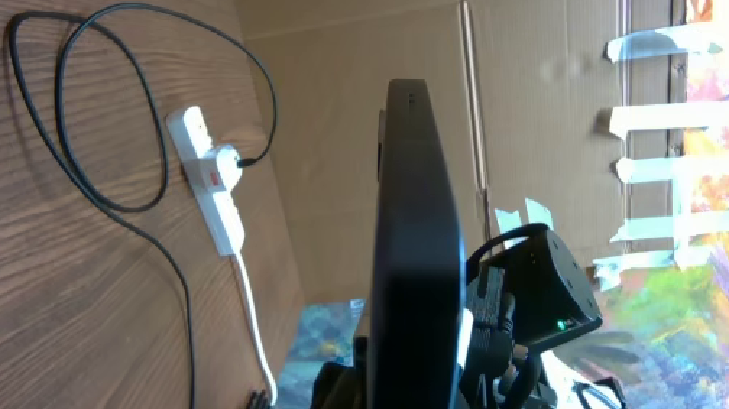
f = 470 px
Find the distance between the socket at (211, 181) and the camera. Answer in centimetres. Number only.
60
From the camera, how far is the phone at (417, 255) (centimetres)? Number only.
5
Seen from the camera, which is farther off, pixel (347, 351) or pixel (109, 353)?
pixel (347, 351)
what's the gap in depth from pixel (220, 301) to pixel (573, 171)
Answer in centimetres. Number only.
36
